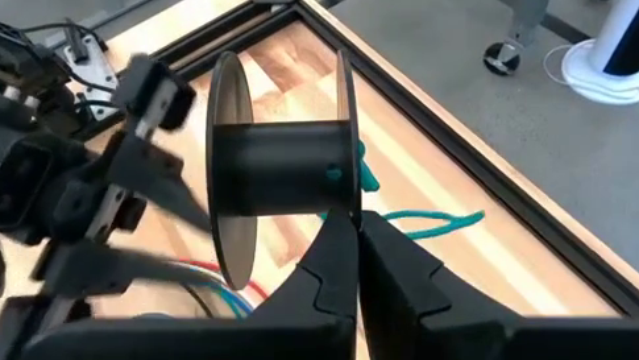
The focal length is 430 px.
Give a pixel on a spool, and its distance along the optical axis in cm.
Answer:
[277,169], 11.7 cm

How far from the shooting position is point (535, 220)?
42.8 cm

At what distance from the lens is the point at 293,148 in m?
0.119

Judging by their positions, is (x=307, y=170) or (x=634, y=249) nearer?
(x=307, y=170)

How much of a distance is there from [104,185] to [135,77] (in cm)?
6.2

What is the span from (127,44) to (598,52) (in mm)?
1445

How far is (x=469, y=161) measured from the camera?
472 millimetres

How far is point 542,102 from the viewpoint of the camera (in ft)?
4.749

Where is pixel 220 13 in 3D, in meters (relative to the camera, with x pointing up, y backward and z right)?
(0.275, -0.687, -0.164)

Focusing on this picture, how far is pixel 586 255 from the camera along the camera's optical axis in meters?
0.401

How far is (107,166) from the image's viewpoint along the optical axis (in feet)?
0.770

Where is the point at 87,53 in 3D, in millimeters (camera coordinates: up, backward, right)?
(198, -649, -364)

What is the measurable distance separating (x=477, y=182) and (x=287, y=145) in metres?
0.397

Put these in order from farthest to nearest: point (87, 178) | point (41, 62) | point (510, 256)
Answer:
point (41, 62)
point (510, 256)
point (87, 178)

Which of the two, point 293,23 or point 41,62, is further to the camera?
point 293,23

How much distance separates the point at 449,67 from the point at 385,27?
0.340 metres

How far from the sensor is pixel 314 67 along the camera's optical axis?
0.596 meters

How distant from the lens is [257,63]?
617mm
